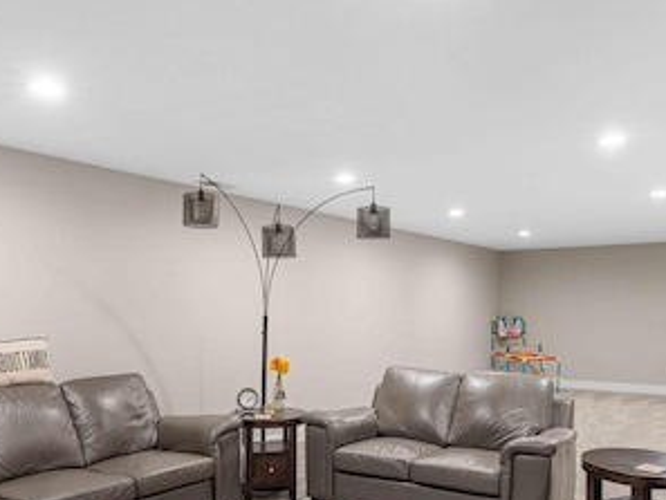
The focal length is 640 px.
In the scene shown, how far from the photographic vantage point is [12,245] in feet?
13.6

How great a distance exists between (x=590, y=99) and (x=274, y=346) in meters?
3.69

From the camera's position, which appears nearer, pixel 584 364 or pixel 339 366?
pixel 339 366

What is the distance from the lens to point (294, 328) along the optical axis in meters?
6.18

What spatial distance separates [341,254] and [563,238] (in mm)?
3668

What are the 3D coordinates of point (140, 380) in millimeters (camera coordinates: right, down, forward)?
(-1289, 893, 4274)

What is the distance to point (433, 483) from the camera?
3502mm

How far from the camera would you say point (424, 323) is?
8383 mm

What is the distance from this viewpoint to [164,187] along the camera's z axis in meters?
5.12

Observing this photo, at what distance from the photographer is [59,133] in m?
3.89

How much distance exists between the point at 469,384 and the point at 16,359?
9.30ft

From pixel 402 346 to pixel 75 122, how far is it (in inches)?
203

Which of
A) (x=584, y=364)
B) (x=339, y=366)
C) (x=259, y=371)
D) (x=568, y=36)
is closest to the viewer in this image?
(x=568, y=36)

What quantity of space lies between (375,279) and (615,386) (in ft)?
15.3

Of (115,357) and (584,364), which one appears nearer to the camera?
(115,357)

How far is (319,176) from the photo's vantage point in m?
4.95

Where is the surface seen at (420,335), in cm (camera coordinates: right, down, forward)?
(117, 115, 828)

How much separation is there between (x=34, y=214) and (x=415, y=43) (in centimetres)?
285

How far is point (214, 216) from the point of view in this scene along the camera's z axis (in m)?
4.32

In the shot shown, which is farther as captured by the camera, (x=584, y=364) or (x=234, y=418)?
(x=584, y=364)

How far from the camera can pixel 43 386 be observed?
381 centimetres

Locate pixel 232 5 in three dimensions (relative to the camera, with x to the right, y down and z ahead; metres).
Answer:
(-0.34, -0.83, 2.37)

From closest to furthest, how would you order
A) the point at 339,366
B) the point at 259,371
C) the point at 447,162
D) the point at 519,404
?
the point at 519,404 → the point at 447,162 → the point at 259,371 → the point at 339,366
